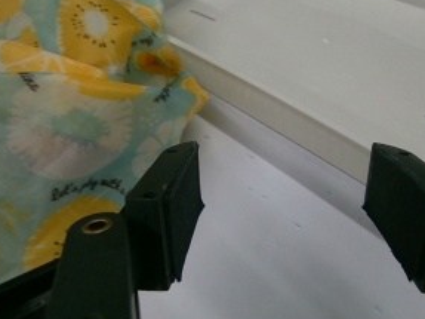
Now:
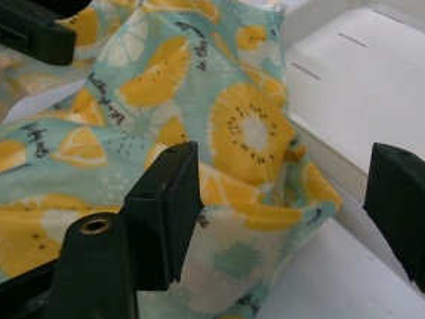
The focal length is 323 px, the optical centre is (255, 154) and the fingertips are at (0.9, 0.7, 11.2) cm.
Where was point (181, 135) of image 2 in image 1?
[34, 42]
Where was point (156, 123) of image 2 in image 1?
[12, 37]
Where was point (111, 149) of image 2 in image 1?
out of view
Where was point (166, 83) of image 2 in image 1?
out of view
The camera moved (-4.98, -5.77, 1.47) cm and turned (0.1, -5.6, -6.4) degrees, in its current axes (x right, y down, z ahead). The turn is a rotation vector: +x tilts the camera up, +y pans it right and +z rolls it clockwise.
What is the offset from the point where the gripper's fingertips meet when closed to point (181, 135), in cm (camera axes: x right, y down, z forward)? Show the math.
In image 1: (34, 42)
Lens distortion: small
Without the rotation = (34, 42) rotated by (-0.1, 5.6, 6.4) degrees = (90, 28)
Shift in y = 28 − 135 = -107 px
Pixels from centre = 28 − 154 = -126 px
Depth = (focal length × move down − pixels from centre × move ahead) ÷ shift = (323 × (-5.77) − (-126) × 1.47) ÷ (-107) = (-1863.71 − (-185.22)) ÷ (-107) = -1678.49 ÷ (-107) = 15.7 cm
Right of the camera = (x − centre x) × depth ÷ focal length = (181 − 255) × 15.7 ÷ 323 = -3.6 cm
Down from the camera = (y − centre y) × depth ÷ focal length = (135 − 154) × 15.7 ÷ 323 = -0.9 cm
Offset = (right, down, depth) − fingertips = (-3.6, -0.9, 15.7) − (0.9, 0.7, 11.2) = (-4.5, -1.6, 4.5) cm
Between the fingers? no
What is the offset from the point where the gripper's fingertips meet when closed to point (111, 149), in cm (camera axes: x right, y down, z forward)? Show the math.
In image 1: out of view, so can't triangulate
Depth ≈ 12.4 cm
Right of the camera = (x − centre x) × depth ÷ focal length = (111 − 255) × 12.4 ÷ 323 = -5.5 cm
Down from the camera = (y − centre y) × depth ÷ focal length = (149 − 154) × 12.4 ÷ 323 = -0.2 cm
Offset = (right, down, depth) − fingertips = (-5.5, -0.2, 12.4) − (0.9, 0.7, 11.2) = (-6.4, -0.9, 1.2) cm
Between the fingers? no
